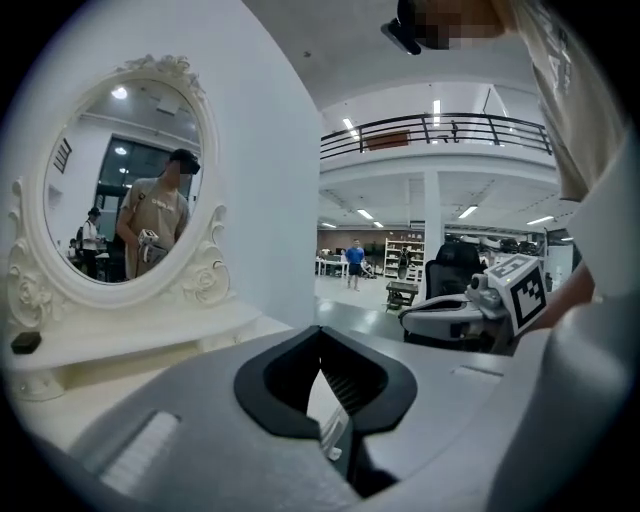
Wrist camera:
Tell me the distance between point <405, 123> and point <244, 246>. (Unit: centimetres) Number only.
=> 384
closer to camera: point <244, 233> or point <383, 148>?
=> point <244, 233>
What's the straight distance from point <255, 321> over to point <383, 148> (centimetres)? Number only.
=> 355
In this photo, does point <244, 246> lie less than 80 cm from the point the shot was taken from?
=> yes
